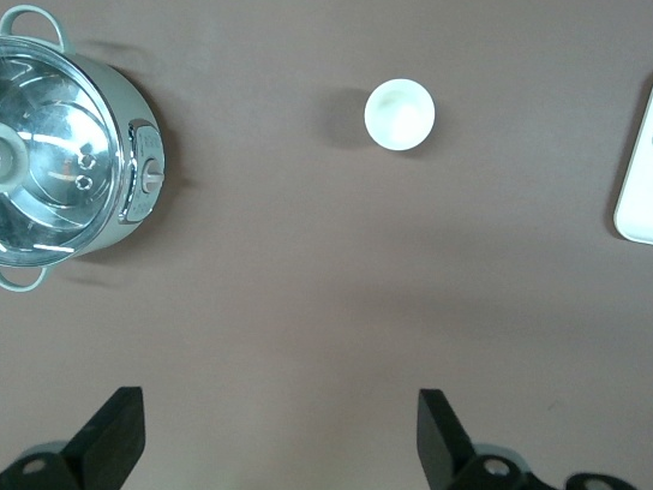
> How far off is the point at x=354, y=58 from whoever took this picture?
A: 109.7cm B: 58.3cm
B
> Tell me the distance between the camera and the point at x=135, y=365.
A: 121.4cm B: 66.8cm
B
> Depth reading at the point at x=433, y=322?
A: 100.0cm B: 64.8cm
B
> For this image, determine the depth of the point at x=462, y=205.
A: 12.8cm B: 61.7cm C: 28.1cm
B
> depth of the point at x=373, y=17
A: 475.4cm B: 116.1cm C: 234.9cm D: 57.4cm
D
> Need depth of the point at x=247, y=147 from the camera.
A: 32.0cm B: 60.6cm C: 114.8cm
B
